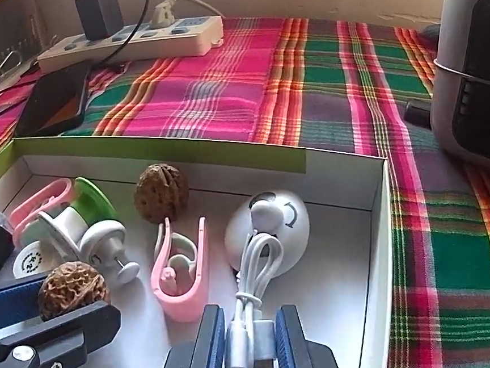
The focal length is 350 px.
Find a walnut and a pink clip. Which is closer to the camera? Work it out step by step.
Walnut: pixel (161, 192), depth ≈ 16.1 cm
Pink clip: pixel (186, 307), depth ≈ 13.5 cm
Compare the depths: 13.5 < 16.1
Answer: pink clip
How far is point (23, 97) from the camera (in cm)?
34.6
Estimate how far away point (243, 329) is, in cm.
12.0
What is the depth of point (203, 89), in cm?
27.9
